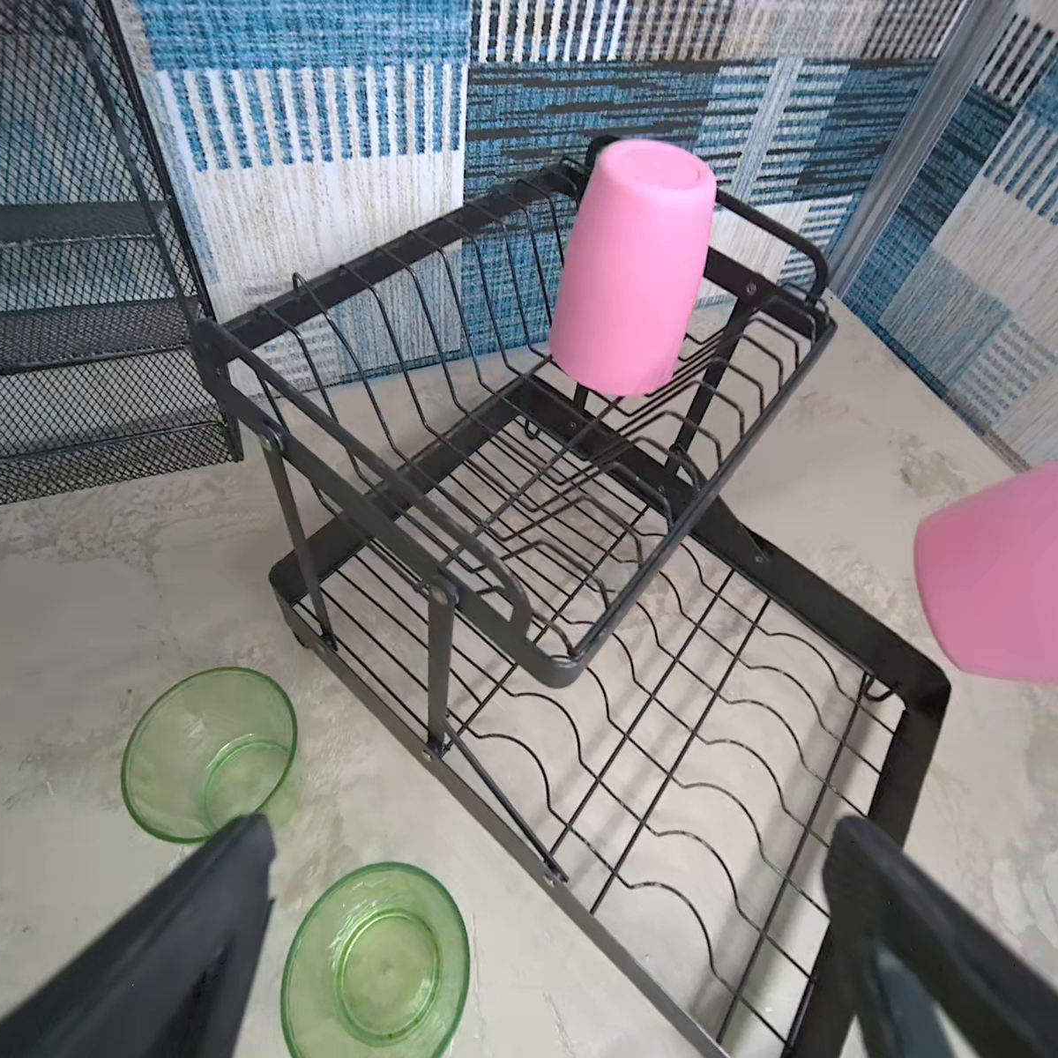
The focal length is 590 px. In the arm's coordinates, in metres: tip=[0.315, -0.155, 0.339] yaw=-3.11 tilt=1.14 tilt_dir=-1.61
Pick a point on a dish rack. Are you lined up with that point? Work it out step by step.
Dish rack: pixel (659, 707)
Going straight down, the gripper lands at: (475, 955)
Offset right in the picture ≈ 0.127 m
Offset up in the picture ≈ 0.147 m
Picture right, in the arm's axes = (cos(yaw), sin(yaw)) = (cos(-3.11), sin(-3.11)) = (-1.000, -0.032)
Picture up, in the arm's axes = (-sin(yaw), cos(yaw)) = (0.032, -1.000)
Move = offset right · picture right + offset up · picture up = 0.127 · (-1.000, -0.032) + 0.147 · (0.032, -1.000) = (-0.122, -0.151) m
New position = tip + move = (0.315, -0.155) + (-0.122, -0.151) = (0.193, -0.306) m
Distance to move = √((-0.122)² + (-0.151)²) = 0.194 m
Lined up (within 0.02 m)? 0.194 ≥ 0.02, so no
